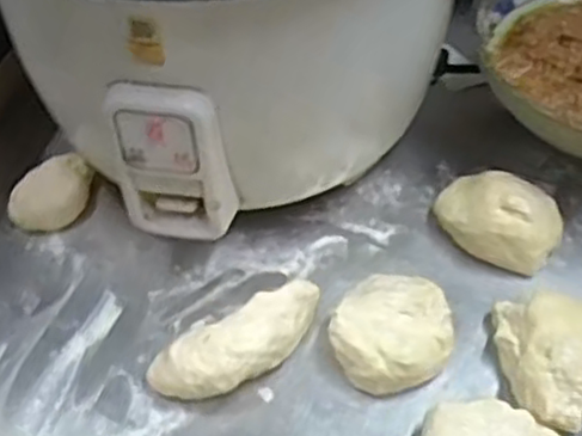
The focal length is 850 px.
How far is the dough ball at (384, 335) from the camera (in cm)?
53.3
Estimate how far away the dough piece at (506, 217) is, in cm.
58.3
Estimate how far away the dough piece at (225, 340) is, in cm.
53.2
